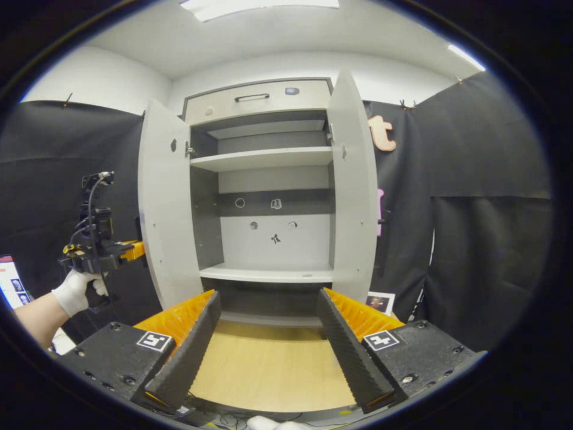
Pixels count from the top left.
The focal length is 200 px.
- Is the wooden floor located at (270, 364) nearer to the point the photo was taken from than the shoe cabinet located at (264, 179)?
- yes
- If you measured from the camera, would point (222, 128) or point (322, 82) be closer? Answer in a sentence.
- Looking at point (222, 128) and point (322, 82), the camera sits closer to point (322, 82).
- I want to know how far point (161, 180) is from the camera. Answer in a sentence.
- The camera depth at point (161, 180) is 40.5 cm.
- What depth does the camera see point (290, 96) at? Answer in a sentence.
- Point (290, 96) sits 51.9 cm from the camera.
- Which is nearer to the camera, would you say: point (286, 322) or point (212, 217)? Answer in a sentence.
- From the camera's viewpoint, the closer of point (286, 322) and point (212, 217) is point (286, 322).
- Please tell me the depth of point (206, 107) as seen from the camera. Answer in a sentence.
- Relative to the camera, point (206, 107) sits at a depth of 53.0 cm.
- Using depth, how far is the wooden floor located at (270, 364) from the shoe cabinet located at (264, 179)? Answer in a sentence.
- Taking depth into account, the wooden floor located at (270, 364) and the shoe cabinet located at (264, 179) are 89.7 cm apart.
